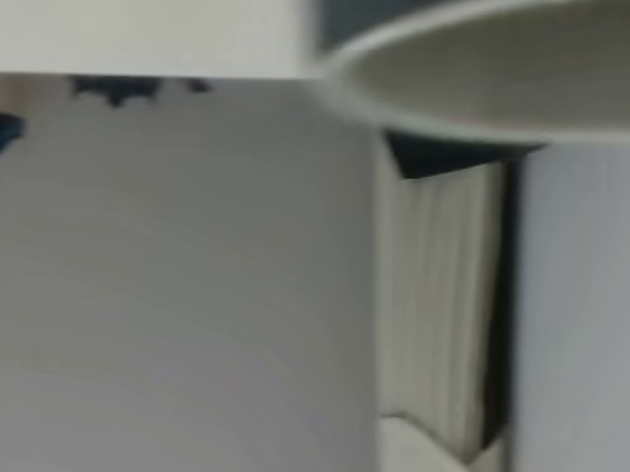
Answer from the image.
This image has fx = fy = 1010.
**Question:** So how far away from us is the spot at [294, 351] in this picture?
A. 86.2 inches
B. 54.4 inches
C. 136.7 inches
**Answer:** B. 54.4 inches

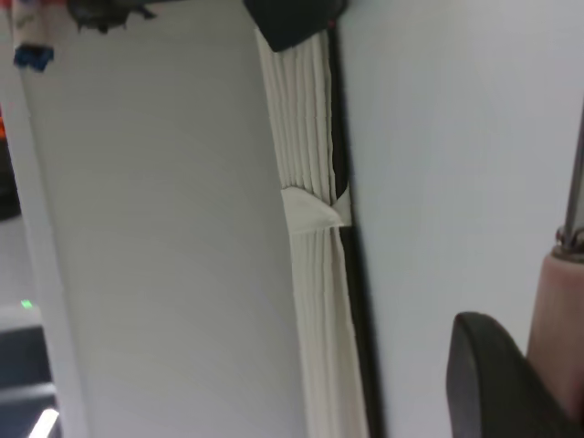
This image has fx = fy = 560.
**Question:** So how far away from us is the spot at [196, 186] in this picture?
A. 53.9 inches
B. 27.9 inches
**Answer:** A. 53.9 inches

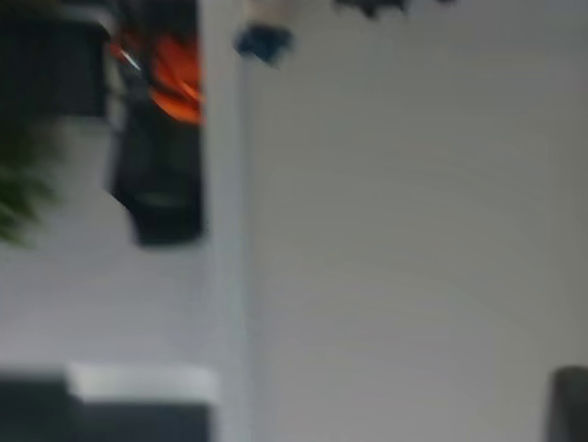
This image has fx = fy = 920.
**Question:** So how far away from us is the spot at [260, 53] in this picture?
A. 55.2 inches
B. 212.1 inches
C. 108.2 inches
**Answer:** A. 55.2 inches

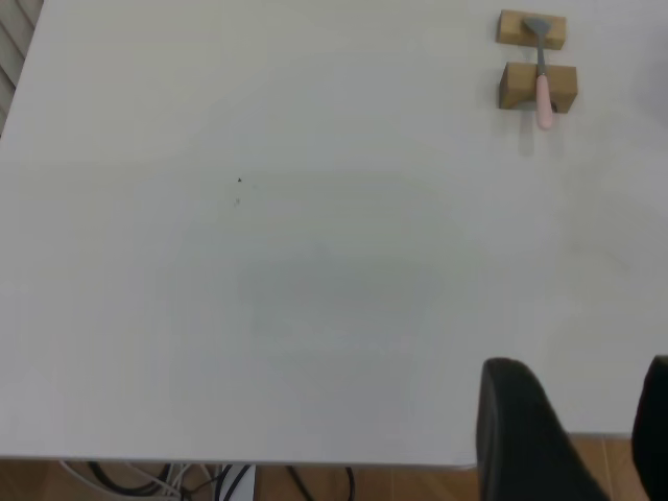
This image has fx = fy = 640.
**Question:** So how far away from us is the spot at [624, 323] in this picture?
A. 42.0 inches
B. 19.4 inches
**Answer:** B. 19.4 inches

